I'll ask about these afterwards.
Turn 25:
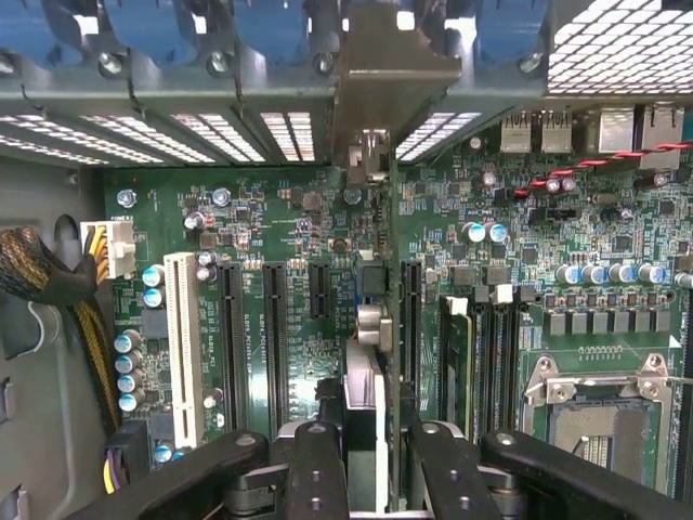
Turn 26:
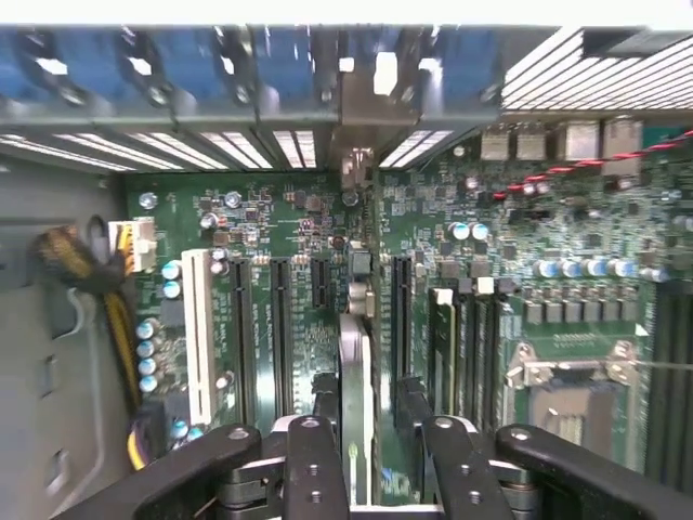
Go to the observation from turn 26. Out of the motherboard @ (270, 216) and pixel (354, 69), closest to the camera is pixel (354, 69).
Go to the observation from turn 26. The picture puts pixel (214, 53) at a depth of 93 millimeters.
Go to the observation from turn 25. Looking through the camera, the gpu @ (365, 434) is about 116 millimeters away.
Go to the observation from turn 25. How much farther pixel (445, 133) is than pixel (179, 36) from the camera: 50 millimeters.
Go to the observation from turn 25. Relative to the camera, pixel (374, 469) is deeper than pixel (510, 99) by 28 millimeters.
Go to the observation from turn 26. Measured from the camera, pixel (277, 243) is 218 millimeters away.
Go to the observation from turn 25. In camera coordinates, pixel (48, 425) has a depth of 160 millimeters.
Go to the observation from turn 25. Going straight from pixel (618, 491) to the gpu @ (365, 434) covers 59 millimeters.
